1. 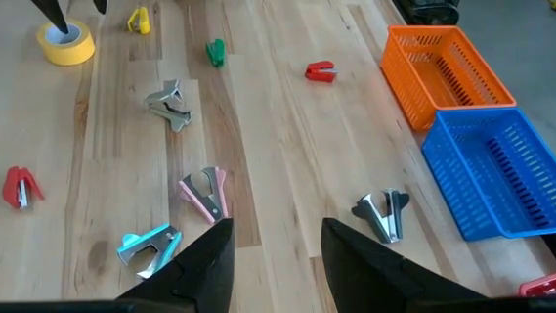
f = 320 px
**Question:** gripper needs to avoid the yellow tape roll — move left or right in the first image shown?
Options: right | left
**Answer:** right

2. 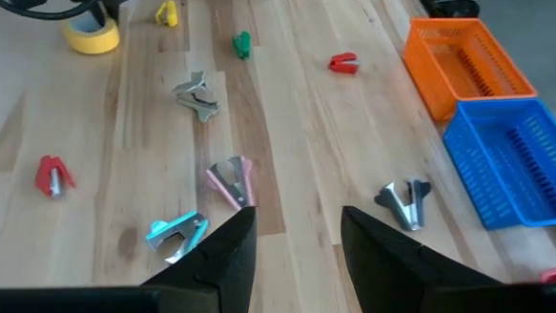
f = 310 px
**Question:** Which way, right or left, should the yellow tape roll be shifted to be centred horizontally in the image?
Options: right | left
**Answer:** right

